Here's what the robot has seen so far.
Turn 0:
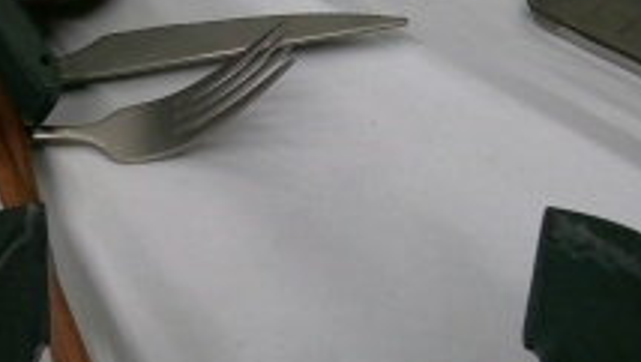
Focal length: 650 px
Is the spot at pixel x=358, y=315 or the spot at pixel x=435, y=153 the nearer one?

the spot at pixel x=358, y=315

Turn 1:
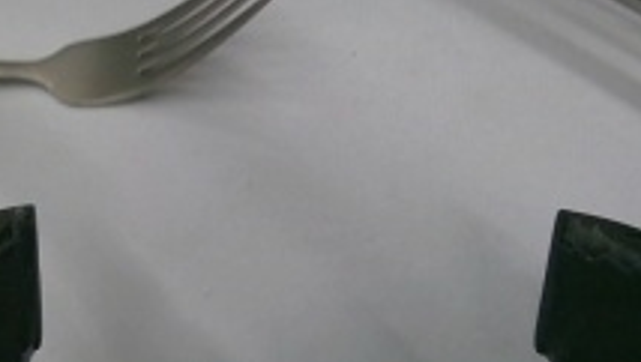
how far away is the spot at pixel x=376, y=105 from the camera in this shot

6.3 inches

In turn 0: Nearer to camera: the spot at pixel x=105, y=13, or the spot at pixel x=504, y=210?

the spot at pixel x=504, y=210

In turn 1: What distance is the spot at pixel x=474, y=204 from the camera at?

5.7 inches

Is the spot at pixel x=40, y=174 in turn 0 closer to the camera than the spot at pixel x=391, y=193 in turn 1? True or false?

false

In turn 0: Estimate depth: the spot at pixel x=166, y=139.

6.9 inches

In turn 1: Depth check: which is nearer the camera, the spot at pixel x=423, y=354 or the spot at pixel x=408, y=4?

the spot at pixel x=423, y=354

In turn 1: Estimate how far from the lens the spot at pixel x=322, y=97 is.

6.3 inches

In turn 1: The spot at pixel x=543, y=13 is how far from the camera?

7.2 inches

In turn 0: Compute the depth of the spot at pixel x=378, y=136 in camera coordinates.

7.2 inches

